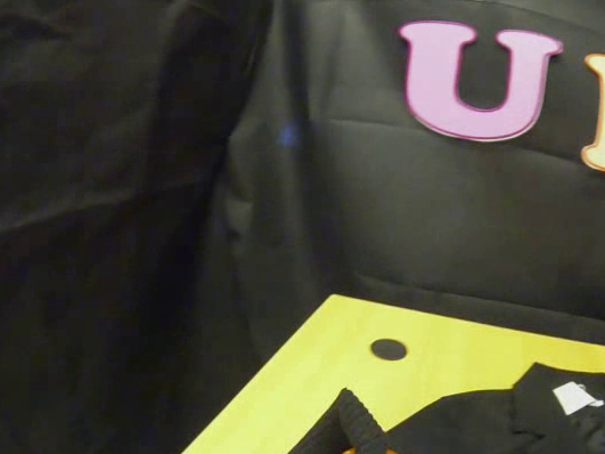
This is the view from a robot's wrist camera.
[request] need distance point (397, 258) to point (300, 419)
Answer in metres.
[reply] around 0.485m
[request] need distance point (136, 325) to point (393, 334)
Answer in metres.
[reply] around 0.402m
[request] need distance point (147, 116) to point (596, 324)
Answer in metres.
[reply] around 0.933m
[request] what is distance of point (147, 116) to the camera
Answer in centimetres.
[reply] around 49.9cm
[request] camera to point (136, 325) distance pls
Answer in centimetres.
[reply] around 51.8cm
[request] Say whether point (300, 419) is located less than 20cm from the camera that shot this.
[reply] no
